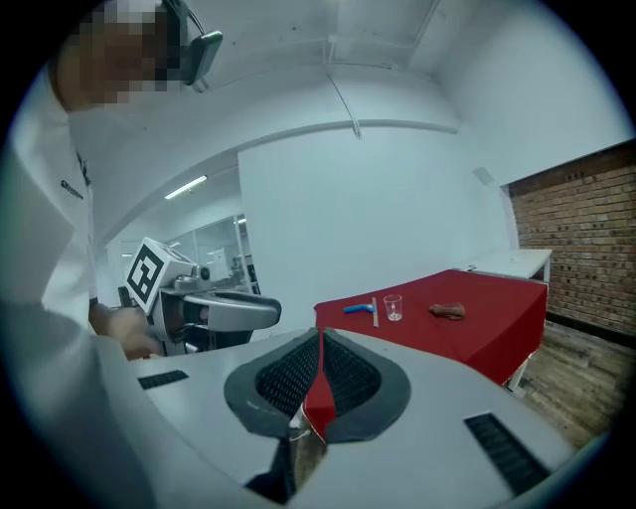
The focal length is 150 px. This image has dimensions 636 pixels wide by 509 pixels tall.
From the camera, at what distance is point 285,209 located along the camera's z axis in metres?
1.054

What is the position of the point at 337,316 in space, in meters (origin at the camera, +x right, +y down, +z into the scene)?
(0.092, 0.331, 0.799)

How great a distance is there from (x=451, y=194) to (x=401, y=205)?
22.29 inches

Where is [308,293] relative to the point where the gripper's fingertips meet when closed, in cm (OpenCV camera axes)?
(-8.2, 21.4, 96.3)

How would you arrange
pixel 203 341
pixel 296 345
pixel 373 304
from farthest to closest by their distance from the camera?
pixel 373 304
pixel 203 341
pixel 296 345

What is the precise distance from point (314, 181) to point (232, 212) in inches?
105.67

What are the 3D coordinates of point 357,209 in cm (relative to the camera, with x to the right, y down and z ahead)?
(26.5, -34.8, 104.7)

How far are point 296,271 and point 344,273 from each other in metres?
0.343

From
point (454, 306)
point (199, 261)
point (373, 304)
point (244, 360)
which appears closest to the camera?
point (244, 360)

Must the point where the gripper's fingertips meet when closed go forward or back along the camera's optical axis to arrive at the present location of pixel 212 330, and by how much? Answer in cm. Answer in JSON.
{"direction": "forward", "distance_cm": 2.8}

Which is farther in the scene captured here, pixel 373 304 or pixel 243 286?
pixel 243 286

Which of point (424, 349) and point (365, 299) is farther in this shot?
point (365, 299)

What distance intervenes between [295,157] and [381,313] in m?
1.226

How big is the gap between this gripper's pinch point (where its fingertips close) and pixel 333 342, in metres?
0.022

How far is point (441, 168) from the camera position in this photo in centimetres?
102.6

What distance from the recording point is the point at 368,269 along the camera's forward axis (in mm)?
1059

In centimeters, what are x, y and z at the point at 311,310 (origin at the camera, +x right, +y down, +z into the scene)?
(-6.9, 39.7, 107.3)

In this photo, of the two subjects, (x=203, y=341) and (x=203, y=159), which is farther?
(x=203, y=159)

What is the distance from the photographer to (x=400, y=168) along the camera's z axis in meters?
1.033

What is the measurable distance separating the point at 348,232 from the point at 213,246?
3.302 metres

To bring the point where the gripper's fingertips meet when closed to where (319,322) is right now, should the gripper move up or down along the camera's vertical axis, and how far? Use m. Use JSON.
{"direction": "down", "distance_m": 0.304}

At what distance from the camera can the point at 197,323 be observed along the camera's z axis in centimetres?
13.3

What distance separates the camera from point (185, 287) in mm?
142

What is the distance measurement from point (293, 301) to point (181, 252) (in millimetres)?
3797

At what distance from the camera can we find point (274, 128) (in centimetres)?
98.6

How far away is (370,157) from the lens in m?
1.034

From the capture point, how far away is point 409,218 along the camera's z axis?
1.043 m
